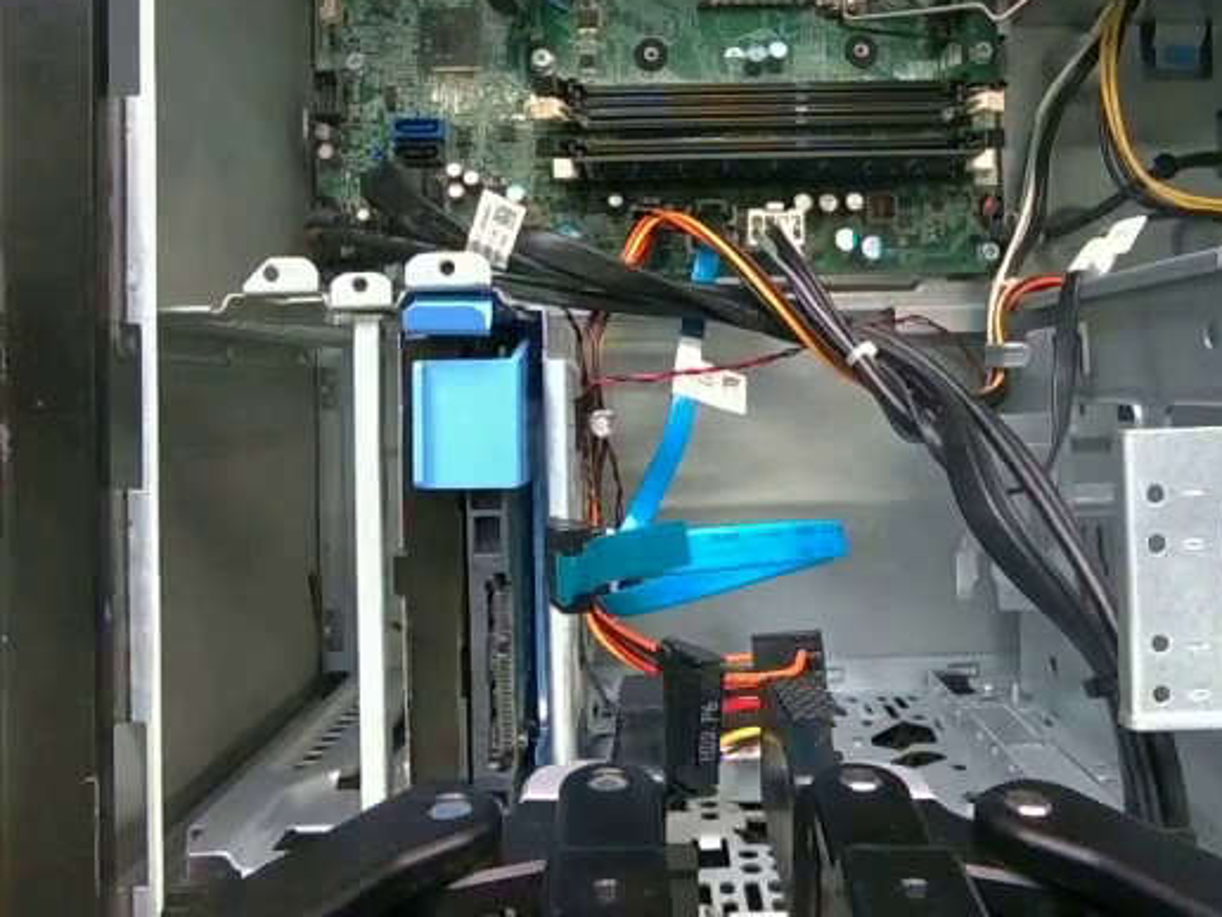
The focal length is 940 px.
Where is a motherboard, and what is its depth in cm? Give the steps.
Location: (586, 15)
Opposite edges: (318, 29), (995, 29)
Size in pixels = 995 - 318 = 677 px
Actual size ~ 24.6 cm
Distance = focal length * actual size / size in pixels = 940 * 24.6 / 677 = 34.2 cm
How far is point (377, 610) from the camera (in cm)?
19.6
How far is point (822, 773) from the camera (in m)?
0.113
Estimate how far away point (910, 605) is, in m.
0.354
